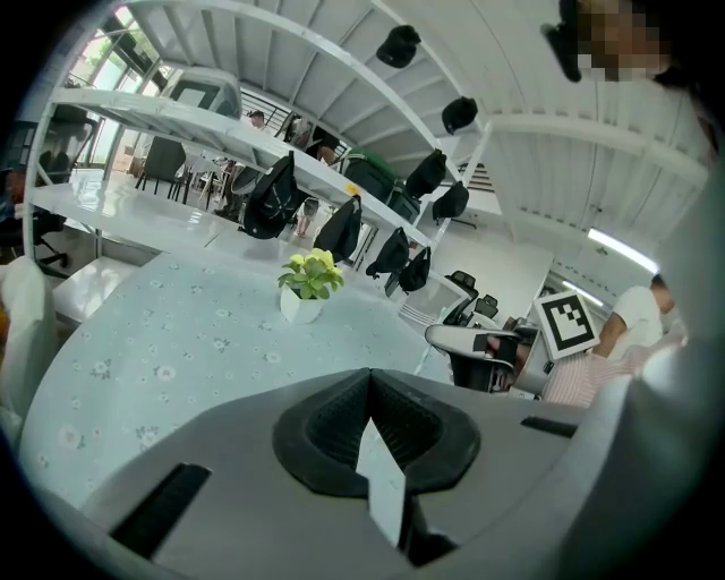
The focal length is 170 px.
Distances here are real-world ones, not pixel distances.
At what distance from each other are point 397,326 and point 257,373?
0.46 metres

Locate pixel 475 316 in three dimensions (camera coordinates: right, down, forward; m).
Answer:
(1.199, 0.315, 1.661)

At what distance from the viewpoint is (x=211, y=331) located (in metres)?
0.20

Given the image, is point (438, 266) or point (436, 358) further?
point (438, 266)

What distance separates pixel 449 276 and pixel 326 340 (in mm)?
2329

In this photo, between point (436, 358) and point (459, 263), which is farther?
point (459, 263)

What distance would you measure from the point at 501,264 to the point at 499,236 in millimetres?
736

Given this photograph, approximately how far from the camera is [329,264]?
32.5 cm

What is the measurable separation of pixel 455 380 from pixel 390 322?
39.5 centimetres

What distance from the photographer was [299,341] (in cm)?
29.5

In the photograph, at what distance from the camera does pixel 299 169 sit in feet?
1.52

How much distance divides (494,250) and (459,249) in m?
0.92

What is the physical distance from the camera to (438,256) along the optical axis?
4.59 metres

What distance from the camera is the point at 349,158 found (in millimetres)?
644

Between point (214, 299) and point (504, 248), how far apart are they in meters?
4.96

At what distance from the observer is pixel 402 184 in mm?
903

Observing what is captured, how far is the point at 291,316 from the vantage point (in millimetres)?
321

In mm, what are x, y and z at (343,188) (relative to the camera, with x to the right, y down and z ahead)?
(-75, -352, 554)

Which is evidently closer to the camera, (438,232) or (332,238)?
(332,238)

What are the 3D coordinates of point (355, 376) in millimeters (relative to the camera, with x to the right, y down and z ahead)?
(-6, 55, 98)

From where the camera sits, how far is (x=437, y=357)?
1.611 ft

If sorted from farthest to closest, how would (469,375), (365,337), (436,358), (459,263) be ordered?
(459,263) → (436,358) → (365,337) → (469,375)

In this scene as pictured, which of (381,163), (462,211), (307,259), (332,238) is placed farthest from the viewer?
(462,211)
